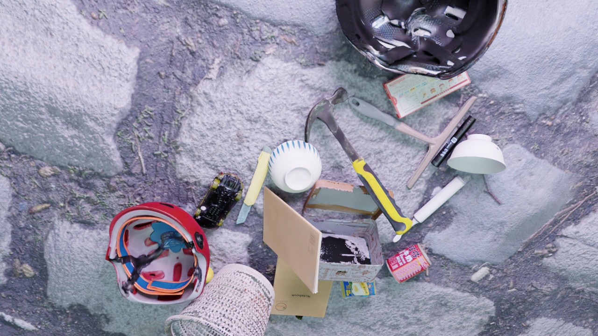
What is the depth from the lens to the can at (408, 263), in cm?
106.1
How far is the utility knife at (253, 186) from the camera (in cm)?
95.3
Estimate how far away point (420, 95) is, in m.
0.841
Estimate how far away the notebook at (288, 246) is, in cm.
92.0
